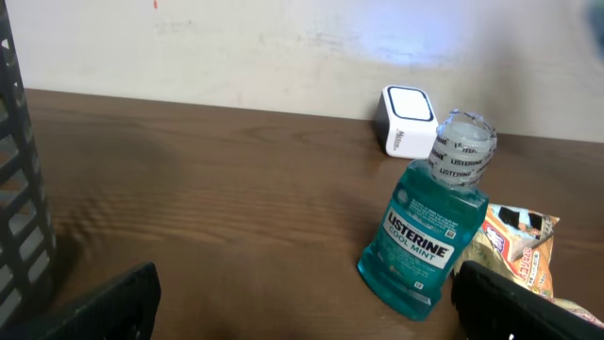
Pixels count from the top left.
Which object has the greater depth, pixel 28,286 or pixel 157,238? pixel 157,238
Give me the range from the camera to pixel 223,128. 522 millimeters
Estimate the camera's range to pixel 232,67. 558 millimeters
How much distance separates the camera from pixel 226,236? 325 millimeters
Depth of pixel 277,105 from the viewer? 603 millimeters
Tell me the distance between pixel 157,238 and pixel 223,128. 254 millimeters
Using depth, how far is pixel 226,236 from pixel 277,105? 343 millimeters
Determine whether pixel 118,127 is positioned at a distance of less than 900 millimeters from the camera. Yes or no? yes
